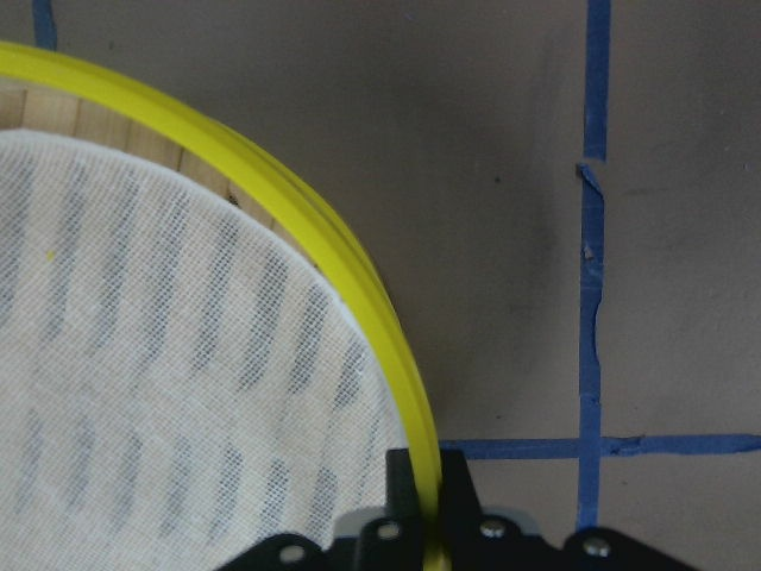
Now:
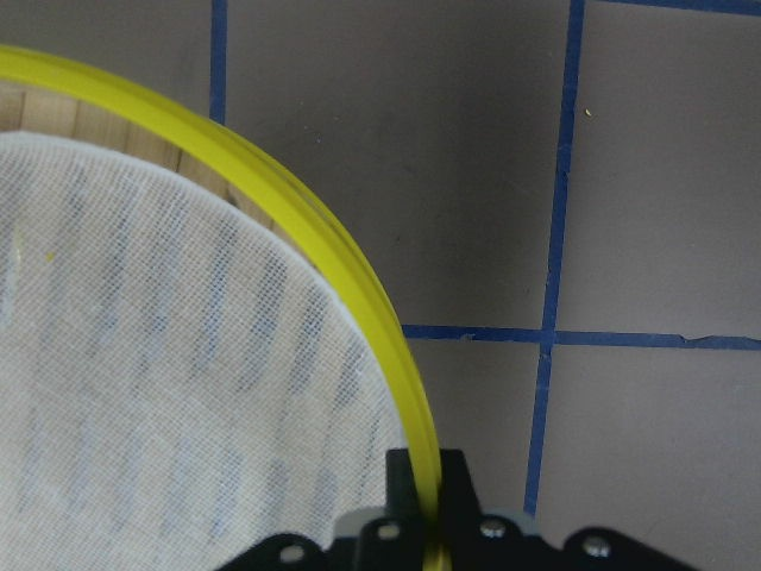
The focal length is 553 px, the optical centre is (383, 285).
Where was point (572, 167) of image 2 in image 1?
out of view
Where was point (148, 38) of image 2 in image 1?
[495, 38]
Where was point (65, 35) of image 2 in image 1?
[376, 44]
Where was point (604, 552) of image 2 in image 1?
on the gripper
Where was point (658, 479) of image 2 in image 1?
out of view
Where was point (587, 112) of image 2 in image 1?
out of view
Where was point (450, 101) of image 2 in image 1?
out of view
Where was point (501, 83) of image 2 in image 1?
out of view
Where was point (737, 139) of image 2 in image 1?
out of view
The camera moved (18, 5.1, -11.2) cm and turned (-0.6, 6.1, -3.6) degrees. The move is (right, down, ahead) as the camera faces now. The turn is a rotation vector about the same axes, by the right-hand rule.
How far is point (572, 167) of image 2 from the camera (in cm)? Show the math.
In image 1: out of view, so can't triangulate
Depth ≈ 38.4 cm
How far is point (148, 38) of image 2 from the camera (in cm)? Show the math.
In image 1: (495, 38)
Lens distortion: small
Corrected for the turn = (495, 38) rotated by (0.6, -6.1, 3.6) degrees = (450, 41)
Shift in x = 450 − 148 = 302 px
Pixels from centre = 450 − 383 = 67 px
Depth = (focal length × move right − pixels from centre × move ahead) / shift = (553 × 18 − 67 × (-11.2)) / 302 = (9954 − (-750.4)) / 302 = 10704.4 / 302 = 35.4 cm
